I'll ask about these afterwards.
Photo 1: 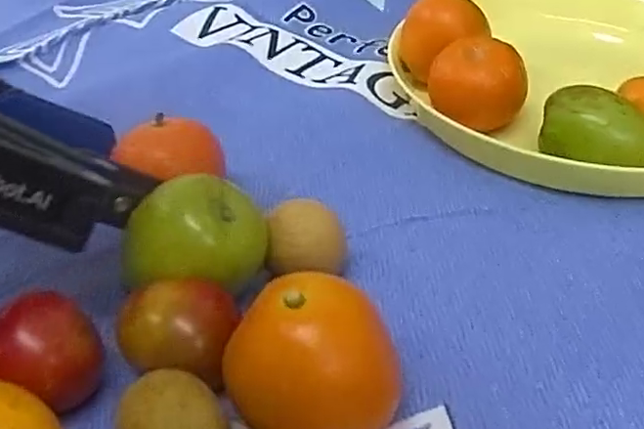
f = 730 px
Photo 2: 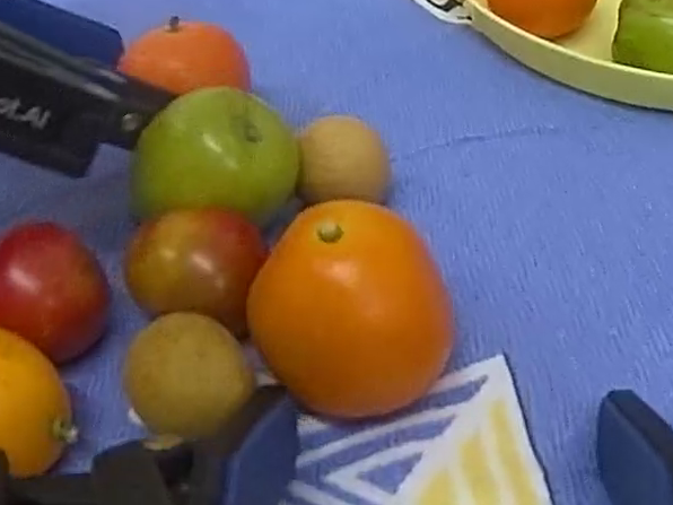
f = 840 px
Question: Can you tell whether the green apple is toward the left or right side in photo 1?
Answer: left

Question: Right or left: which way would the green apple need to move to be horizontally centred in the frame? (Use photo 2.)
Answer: right

